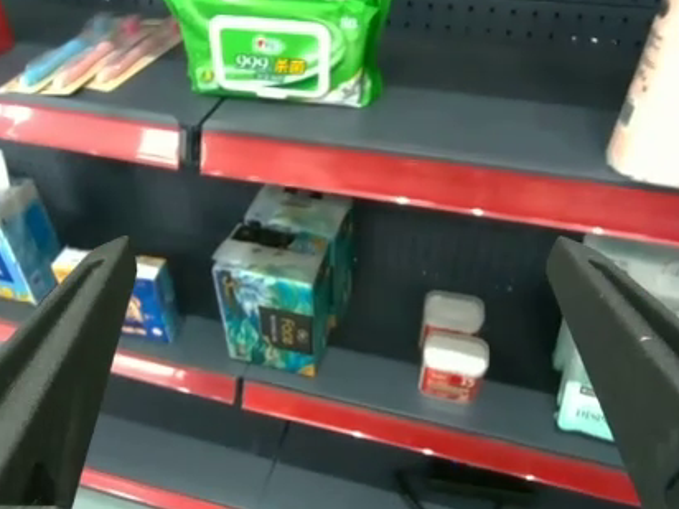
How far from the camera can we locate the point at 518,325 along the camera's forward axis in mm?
860

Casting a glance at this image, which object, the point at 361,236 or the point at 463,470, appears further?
the point at 463,470

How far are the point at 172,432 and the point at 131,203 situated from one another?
0.455 m

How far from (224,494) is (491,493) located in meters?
0.486

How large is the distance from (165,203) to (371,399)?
49.1 centimetres

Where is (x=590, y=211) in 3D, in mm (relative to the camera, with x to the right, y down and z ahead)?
(208, -35, 464)

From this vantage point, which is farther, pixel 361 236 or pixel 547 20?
pixel 361 236

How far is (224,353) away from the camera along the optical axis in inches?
30.96

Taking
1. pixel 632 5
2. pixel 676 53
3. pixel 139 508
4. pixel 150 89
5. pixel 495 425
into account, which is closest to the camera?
pixel 676 53

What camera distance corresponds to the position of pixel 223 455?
101.2 centimetres

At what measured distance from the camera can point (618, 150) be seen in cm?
46.7

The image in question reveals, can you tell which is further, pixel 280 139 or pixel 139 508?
pixel 139 508

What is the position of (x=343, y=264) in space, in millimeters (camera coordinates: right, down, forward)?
(6, 15, 792)

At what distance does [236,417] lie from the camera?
1.086 metres

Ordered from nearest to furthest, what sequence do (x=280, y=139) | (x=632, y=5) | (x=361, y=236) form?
1. (x=280, y=139)
2. (x=632, y=5)
3. (x=361, y=236)

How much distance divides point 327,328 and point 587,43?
0.483 m

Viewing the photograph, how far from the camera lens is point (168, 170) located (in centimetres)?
87.7

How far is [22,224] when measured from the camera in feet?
2.531

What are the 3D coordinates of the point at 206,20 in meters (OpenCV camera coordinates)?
(-0.124, -0.219, 0.508)

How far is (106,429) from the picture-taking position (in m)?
1.035

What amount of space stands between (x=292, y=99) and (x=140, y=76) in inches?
7.07

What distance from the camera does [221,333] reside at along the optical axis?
0.817 metres
